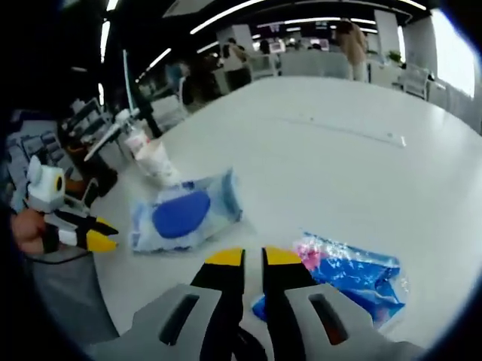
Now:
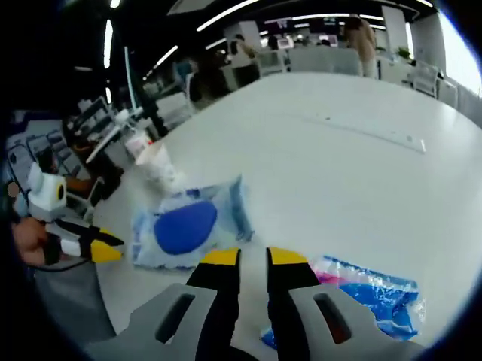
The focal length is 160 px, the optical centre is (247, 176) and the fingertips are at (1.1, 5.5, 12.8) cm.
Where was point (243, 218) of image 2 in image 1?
[233, 202]
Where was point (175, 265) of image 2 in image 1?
[173, 247]
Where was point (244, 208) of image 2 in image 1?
[234, 194]
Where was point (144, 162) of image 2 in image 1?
[143, 157]
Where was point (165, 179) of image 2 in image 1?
[162, 174]
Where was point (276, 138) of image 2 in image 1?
[265, 136]
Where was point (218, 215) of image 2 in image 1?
[211, 203]
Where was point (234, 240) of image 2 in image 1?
[225, 221]
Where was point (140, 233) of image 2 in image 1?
[139, 222]
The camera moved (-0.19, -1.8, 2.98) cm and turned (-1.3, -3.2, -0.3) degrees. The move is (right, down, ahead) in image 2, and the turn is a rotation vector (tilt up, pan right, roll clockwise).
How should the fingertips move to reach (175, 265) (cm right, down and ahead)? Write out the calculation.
In image 1: (173, 247)
Lens distortion: too large to triangulate
Depth by eye ~ 15.5 cm
Right of the camera ~ -8.6 cm
Down from the camera ~ 10.6 cm
From the fingertips = (right, down, depth) - fingertips = (-8.6, 10.6, 15.5) - (1.1, 5.5, 12.8) = (-9.7, 5.1, 2.7) cm
Between the fingers? no
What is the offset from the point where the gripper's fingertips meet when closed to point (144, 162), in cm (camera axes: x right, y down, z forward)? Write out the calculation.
In image 1: (143, 157)
Lens distortion: too large to triangulate
Depth by eye ~ 26.2 cm
Right of the camera ~ -20.0 cm
Down from the camera ~ -2.9 cm
From the fingertips = (right, down, depth) - fingertips = (-20.0, -2.9, 26.2) - (1.1, 5.5, 12.8) = (-21.1, -8.4, 13.4) cm
Between the fingers? no
